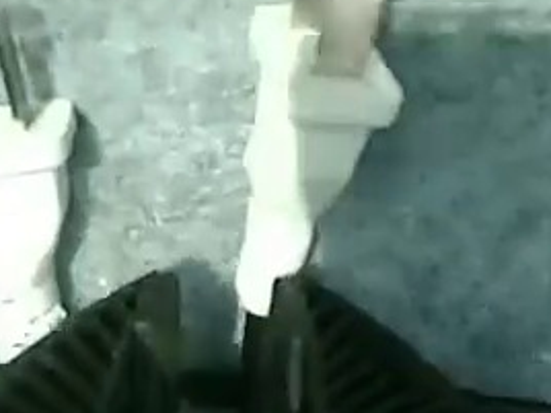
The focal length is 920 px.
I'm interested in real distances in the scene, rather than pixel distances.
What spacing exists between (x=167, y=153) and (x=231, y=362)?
0.117ft

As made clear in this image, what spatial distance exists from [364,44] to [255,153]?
2.2cm

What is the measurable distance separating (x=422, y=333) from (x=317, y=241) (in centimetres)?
2.3

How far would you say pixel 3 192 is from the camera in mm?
122

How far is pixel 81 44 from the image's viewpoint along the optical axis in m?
0.121

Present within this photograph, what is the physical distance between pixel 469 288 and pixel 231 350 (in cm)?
3.7

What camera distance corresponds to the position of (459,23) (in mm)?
122

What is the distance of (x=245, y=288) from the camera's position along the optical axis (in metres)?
0.136

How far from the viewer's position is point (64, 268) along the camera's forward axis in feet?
0.449

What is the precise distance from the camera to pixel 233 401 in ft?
0.480

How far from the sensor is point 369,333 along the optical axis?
0.113 metres

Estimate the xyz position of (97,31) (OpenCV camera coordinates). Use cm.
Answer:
(-2.3, -2.3, 12.0)

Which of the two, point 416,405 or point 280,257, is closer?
point 416,405

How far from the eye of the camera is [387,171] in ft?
0.430

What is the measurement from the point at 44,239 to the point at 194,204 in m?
0.022

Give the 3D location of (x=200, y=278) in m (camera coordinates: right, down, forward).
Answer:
(-0.011, 0.011, 0.138)

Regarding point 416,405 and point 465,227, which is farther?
point 465,227

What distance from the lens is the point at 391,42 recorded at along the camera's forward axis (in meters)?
0.123

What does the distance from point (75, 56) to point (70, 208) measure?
23mm

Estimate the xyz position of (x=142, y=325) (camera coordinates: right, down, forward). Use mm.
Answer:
(-16, 15, 115)

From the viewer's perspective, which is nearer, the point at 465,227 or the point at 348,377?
the point at 348,377
